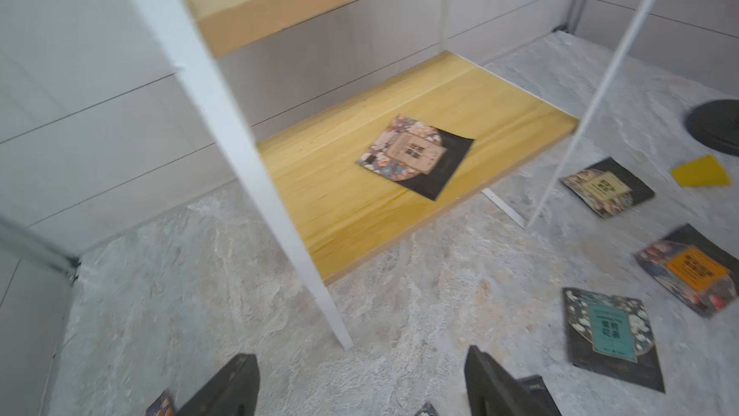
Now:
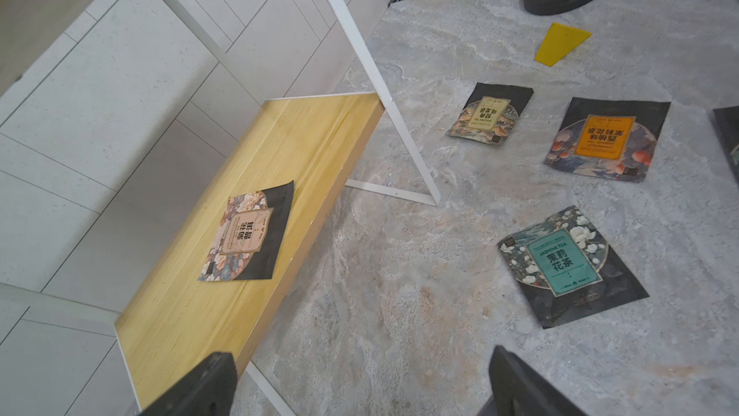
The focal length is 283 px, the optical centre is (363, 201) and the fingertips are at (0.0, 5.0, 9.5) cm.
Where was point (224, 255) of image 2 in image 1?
[387, 157]
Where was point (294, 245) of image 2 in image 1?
[462, 189]
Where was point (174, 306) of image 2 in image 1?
[323, 167]
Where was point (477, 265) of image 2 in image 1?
[538, 292]
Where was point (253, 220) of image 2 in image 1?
[424, 146]
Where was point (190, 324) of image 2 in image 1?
[341, 189]
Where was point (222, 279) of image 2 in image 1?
[381, 174]
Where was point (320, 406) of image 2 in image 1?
[358, 308]
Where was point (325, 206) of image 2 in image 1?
[495, 177]
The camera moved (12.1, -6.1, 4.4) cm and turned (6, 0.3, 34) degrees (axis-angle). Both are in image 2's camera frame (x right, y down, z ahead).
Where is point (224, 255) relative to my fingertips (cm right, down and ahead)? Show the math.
In image 1: (387, 157)
Lens distortion: small
With the camera's turn undone = (387, 157) rotated by (-6, -0.3, -34) degrees = (365, 180)
Parallax in x = 365 − 224 = 141 px
Pixels from centre = 365 − 363 = 2 px
Depth = (focal length × move right − pixels from centre × move ahead) / parallax = (283 × 12.1 − 2 × 4.4) / 141 = (3424.3 − 8.8) / 141 = 3415.5 / 141 = 24.2 cm
Right of the camera ≈ -11.9 cm
Down from the camera ≈ 4.3 cm
From the fingertips = (right, down, depth) − fingertips = (-11.9, 4.3, 24.2) − (0.0, 5.0, 9.5) = (-11.9, -0.7, 14.7) cm
Would closing now pinch that exact spot? no
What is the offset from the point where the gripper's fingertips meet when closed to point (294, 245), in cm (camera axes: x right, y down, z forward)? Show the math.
In image 1: (462, 189)
Lens distortion: small
With the camera's turn undone = (462, 189) rotated by (-6, -0.3, -34) degrees = (445, 165)
Parallax in x = 445 − 294 = 151 px
Pixels from centre = 445 − 363 = 82 px
Depth = (focal length × move right − pixels from centre × move ahead) / parallax = (283 × 12.1 − 82 × 4.4) / 151 = (3424.3 − 360.8) / 151 = 3063.5 / 151 = 20.3 cm
Right of the camera ≈ -4.9 cm
Down from the camera ≈ 2.9 cm
From the fingertips = (right, down, depth) − fingertips = (-4.9, 2.9, 20.3) − (0.0, 5.0, 9.5) = (-4.9, -2.1, 10.8) cm
Would closing now pinch that exact spot? no
